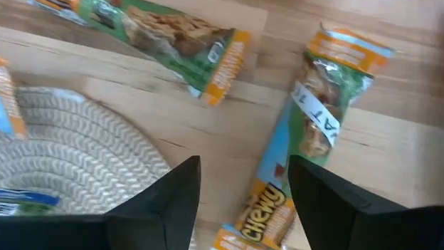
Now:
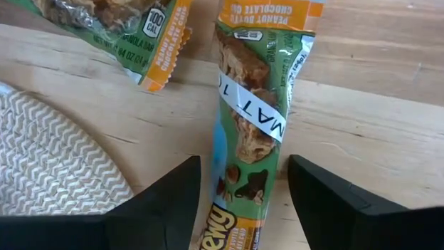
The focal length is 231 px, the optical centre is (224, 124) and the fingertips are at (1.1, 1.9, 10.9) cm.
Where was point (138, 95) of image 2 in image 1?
[192, 107]
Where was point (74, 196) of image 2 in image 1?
[131, 190]
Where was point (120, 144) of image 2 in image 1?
[174, 148]
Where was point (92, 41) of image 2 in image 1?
[167, 64]
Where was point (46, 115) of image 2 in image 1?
[114, 121]
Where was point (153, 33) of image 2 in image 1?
[213, 60]
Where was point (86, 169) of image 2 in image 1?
[144, 168]
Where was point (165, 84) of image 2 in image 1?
[221, 99]
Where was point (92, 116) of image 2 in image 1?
[150, 123]
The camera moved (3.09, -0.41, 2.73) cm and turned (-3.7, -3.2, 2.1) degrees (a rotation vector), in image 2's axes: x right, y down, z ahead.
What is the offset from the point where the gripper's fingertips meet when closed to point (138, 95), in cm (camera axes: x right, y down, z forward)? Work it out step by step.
In image 1: (192, 107)
Lens distortion: small
With the camera's turn undone = (192, 107) rotated by (3.7, 3.2, -2.1) degrees = (204, 93)
Parallax in x = 204 - 138 = 66 px
Pixels from centre = 204 - 224 = -20 px
Depth = (focal length * move right - pixels from centre * move ahead) / parallax = (231 * 3.09 - (-20) * 2.73) / 66 = (713.79 - (-54.6)) / 66 = 768.39 / 66 = 11.6 cm
Right of the camera = (x - centre x) * depth / focal length = (138 - 224) * 11.6 / 231 = -4.3 cm
Down from the camera = (y - centre y) * depth / focal length = (95 - 124) * 11.6 / 231 = -1.5 cm
From the fingertips = (right, down, depth) - fingertips = (-4.3, -1.5, 11.6) - (1.1, 1.9, 10.9) = (-5.4, -3.4, 0.7) cm
Between the fingers? no
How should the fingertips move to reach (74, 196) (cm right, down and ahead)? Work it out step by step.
In image 1: (131, 190)
Lens distortion: small
With the camera's turn undone = (131, 190) rotated by (3.7, 3.2, -2.1) degrees = (149, 176)
Parallax in x = 149 - 74 = 75 px
Pixels from centre = 149 - 224 = -75 px
Depth = (focal length * move right - pixels from centre * move ahead) / parallax = (231 * 3.09 - (-75) * 2.73) / 75 = (713.79 - (-204.75)) / 75 = 918.54 / 75 = 12.2 cm
Right of the camera = (x - centre x) * depth / focal length = (74 - 224) * 12.2 / 231 = -7.9 cm
Down from the camera = (y - centre y) * depth / focal length = (196 - 124) * 12.2 / 231 = 3.8 cm
From the fingertips = (right, down, depth) - fingertips = (-7.9, 3.8, 12.2) - (1.1, 1.9, 10.9) = (-9.0, 1.9, 1.3) cm
Between the fingers? no
